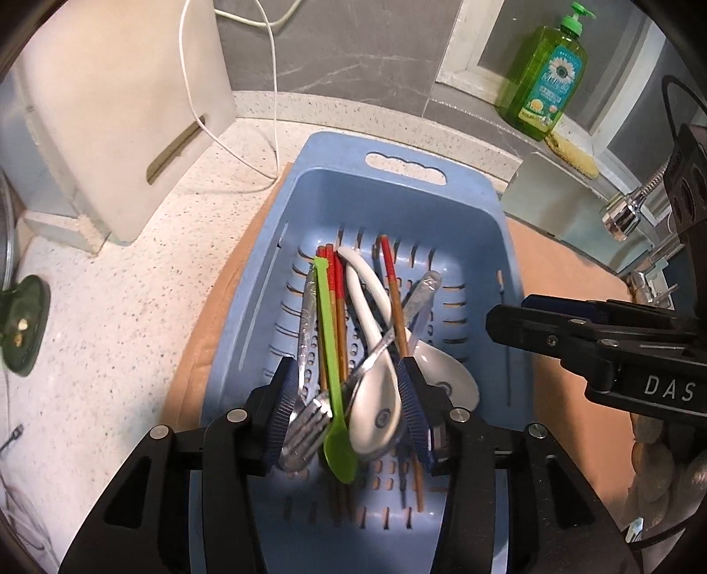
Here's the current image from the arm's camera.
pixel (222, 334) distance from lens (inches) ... 5
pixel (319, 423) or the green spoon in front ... pixel (319, 423)
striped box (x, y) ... Not found.
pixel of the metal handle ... (423, 291)
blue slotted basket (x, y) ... (442, 176)
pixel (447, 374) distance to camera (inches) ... 7
